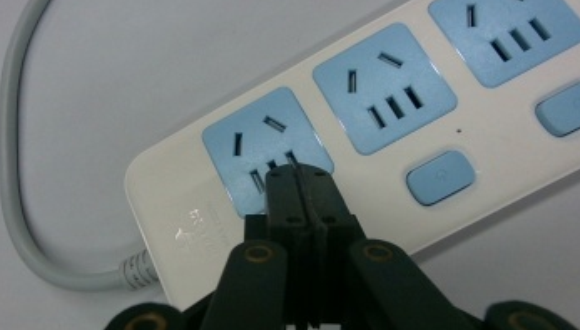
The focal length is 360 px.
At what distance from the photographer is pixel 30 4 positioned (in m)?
0.177

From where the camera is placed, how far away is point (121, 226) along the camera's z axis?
0.496 ft

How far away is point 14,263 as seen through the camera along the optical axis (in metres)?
0.153

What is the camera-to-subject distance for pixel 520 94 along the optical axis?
0.112 m

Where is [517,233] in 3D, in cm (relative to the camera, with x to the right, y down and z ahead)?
(8.1, 2.5, 13.4)

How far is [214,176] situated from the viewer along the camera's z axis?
0.119 meters

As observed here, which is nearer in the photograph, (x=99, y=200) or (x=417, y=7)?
(x=417, y=7)

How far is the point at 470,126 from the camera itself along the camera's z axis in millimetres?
112

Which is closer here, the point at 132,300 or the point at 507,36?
the point at 507,36

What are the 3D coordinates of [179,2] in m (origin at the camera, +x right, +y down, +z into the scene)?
(-0.053, -0.078, 0.171)

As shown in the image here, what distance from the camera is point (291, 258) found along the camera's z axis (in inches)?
2.97

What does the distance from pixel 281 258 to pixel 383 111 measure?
0.220ft

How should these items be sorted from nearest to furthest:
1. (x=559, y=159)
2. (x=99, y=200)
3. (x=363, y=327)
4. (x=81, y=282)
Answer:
1. (x=363, y=327)
2. (x=559, y=159)
3. (x=81, y=282)
4. (x=99, y=200)

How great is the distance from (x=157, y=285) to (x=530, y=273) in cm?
13.9

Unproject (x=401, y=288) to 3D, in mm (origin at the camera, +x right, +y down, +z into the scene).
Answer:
(18, 20, 61)

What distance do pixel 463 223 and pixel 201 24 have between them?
136 mm

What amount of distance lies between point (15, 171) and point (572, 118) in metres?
0.216

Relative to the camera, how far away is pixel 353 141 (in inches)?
4.56

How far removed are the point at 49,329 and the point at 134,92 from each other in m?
0.109

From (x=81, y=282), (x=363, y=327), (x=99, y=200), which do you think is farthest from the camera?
(x=99, y=200)

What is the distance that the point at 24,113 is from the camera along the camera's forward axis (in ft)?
0.554

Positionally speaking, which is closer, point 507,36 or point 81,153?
point 507,36

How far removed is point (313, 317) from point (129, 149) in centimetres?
11.8
